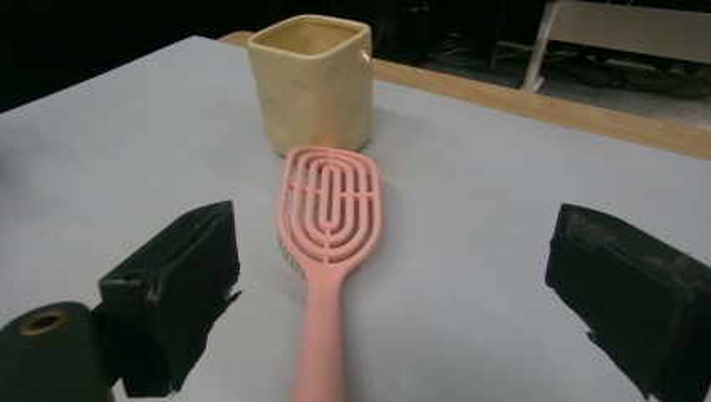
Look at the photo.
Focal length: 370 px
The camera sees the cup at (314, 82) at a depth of 0.272 m.
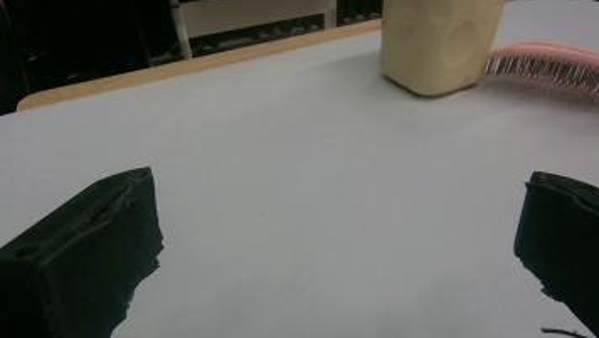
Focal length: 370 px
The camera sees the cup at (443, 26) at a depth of 0.294 m.
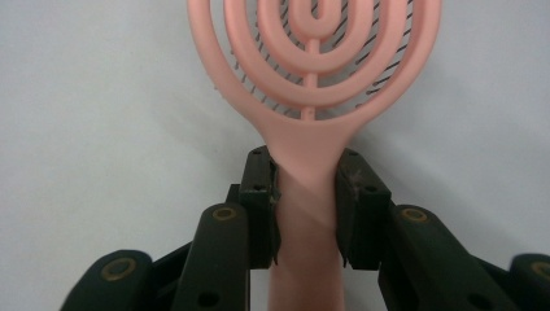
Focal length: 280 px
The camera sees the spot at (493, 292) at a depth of 0.047 m.
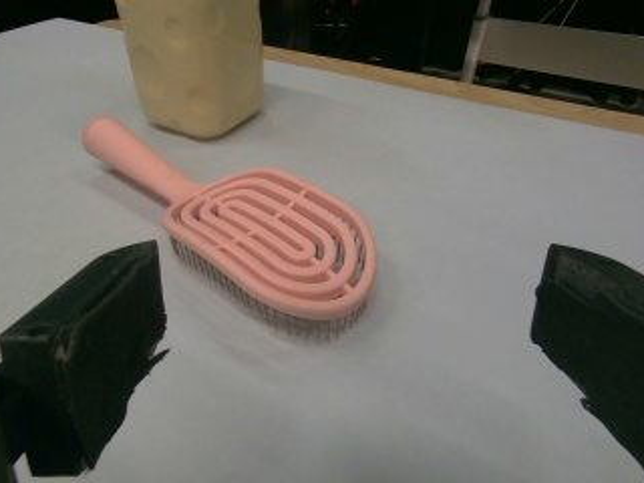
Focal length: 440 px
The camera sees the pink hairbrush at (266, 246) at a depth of 0.210 m.
